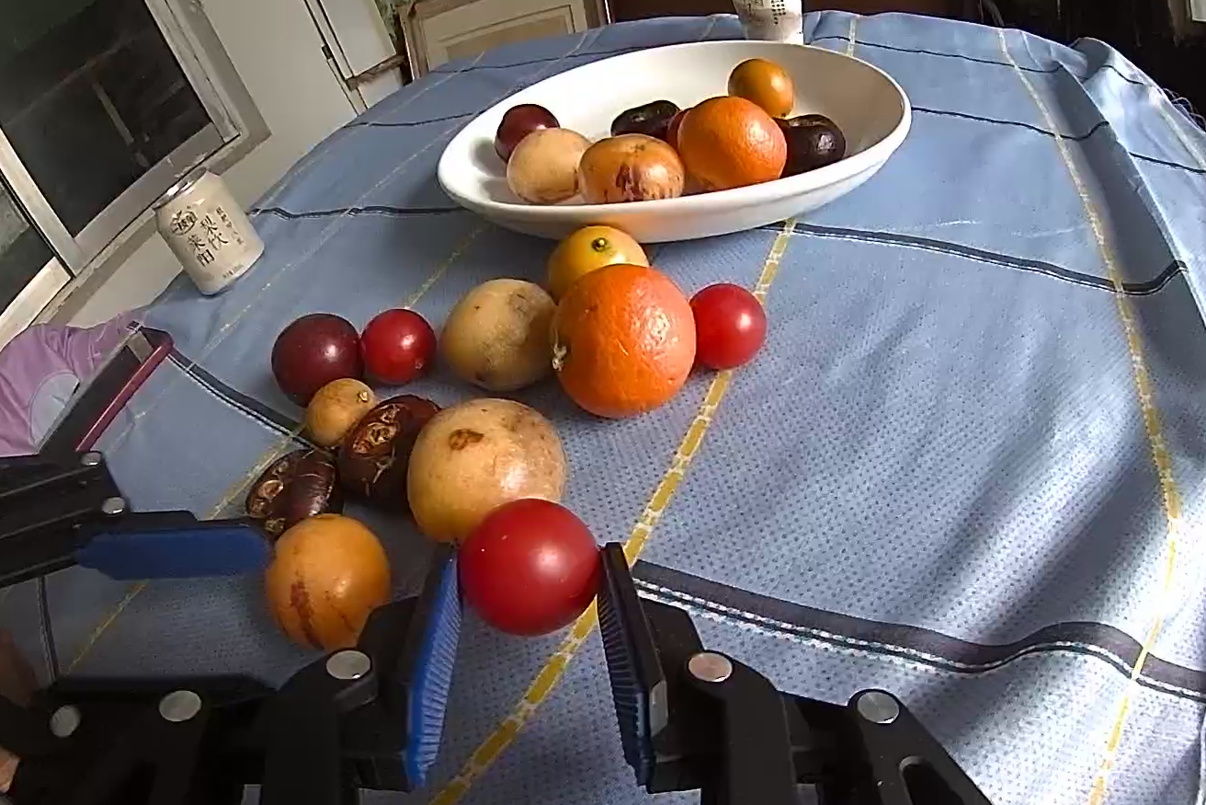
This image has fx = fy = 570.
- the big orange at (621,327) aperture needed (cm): 4.1
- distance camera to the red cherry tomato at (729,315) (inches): 6.5
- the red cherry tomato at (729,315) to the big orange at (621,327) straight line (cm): 3.9
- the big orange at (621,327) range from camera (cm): 15.1
